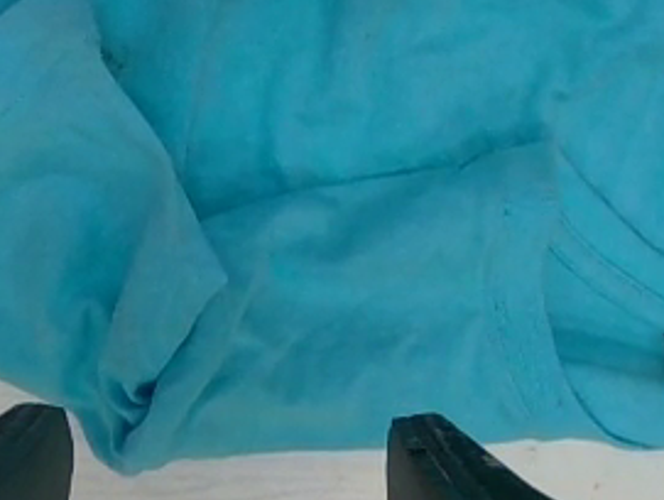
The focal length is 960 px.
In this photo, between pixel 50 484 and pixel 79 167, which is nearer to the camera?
pixel 50 484

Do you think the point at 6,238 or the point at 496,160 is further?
the point at 496,160

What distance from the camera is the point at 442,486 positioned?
0.107 m

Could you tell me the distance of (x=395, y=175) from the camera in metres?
0.295

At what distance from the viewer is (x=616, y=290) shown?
1.099ft

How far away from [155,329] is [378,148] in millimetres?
93

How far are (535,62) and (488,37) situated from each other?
18mm

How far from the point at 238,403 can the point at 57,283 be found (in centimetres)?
6.3

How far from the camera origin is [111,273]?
0.258 m

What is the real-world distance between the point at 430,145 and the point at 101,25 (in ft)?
0.341

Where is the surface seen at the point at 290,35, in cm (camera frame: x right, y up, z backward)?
(-1.2, 6.0, -27.6)

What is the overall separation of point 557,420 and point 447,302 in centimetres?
5.9

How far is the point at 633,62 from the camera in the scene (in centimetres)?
30.8

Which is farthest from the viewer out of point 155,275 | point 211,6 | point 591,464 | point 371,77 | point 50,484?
point 591,464

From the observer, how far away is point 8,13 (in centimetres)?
22.8

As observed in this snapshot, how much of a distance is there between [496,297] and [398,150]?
5.7cm

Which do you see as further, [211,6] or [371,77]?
[371,77]

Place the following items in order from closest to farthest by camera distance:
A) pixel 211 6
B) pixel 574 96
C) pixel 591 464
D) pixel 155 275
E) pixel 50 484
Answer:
pixel 50 484 < pixel 155 275 < pixel 211 6 < pixel 574 96 < pixel 591 464

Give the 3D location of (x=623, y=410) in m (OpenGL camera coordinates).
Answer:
(0.099, -0.055, -0.331)

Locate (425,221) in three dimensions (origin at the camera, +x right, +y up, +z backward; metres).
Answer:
(0.027, 0.008, -0.292)

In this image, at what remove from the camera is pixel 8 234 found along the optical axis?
0.254m

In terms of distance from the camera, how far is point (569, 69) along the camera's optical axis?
0.304 m

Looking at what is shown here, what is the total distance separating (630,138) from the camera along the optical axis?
319mm
